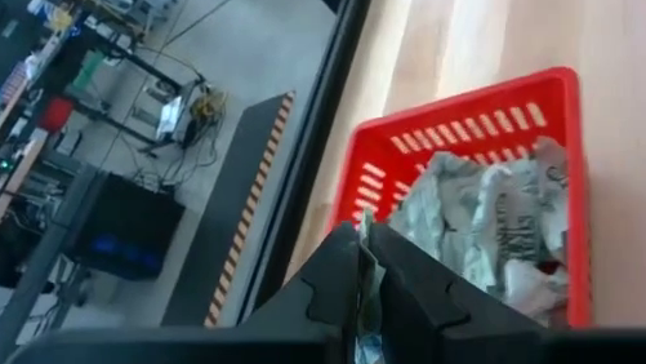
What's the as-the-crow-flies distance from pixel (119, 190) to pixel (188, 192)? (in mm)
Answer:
408 mm
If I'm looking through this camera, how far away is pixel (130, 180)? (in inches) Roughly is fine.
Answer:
92 in
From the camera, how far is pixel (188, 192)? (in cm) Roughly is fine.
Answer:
257 cm
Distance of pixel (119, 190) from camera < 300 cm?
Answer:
Yes
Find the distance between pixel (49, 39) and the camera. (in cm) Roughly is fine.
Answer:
252 cm
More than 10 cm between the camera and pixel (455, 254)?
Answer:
Yes
